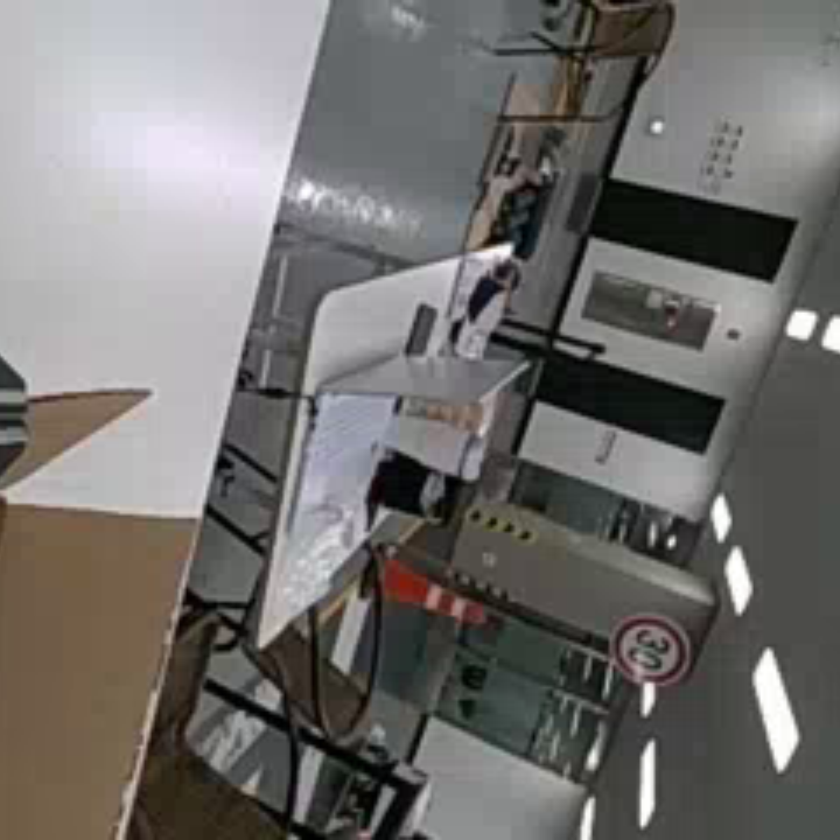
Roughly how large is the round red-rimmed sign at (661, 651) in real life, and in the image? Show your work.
True size ≈ 44.0 cm
Opposite edges: (614, 651), (691, 651)
Size in the image = 691 - 614 = 77 px
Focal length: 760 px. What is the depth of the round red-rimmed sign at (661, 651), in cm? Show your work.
Distance from the camera = focal length × true size / size in the image = 760 × 44.0 / 77 = 434.3 cm
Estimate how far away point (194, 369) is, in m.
0.546
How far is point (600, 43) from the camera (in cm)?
377.0
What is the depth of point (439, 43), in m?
3.084
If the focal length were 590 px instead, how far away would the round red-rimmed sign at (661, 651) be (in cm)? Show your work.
Distance from the camera = focal length × true size / size in the image = 590 × 44.0 / 77 = 337.1 cm
